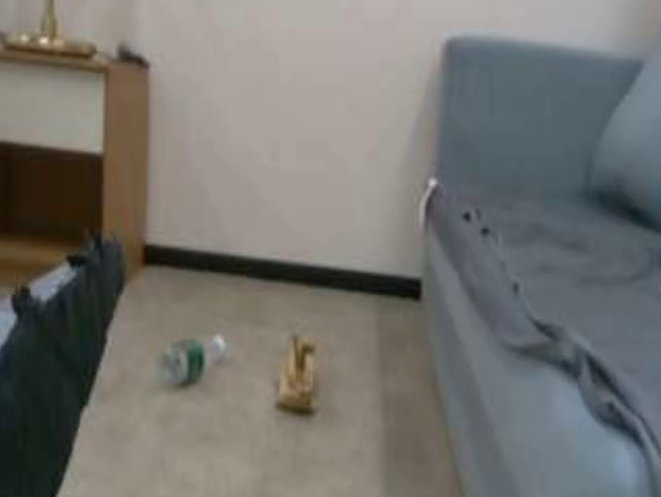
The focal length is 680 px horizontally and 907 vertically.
In camera coordinates, pixel [412, 71] has a depth of 1.9 meters.
Seen from the camera, pixel [10, 53] lies at a depth of 1.6 meters.
For pixel [28, 79] versus pixel [322, 11], closer to the camera is pixel [28, 79].
Looking at pixel [43, 198] and pixel [303, 359], the camera sits closer to pixel [303, 359].
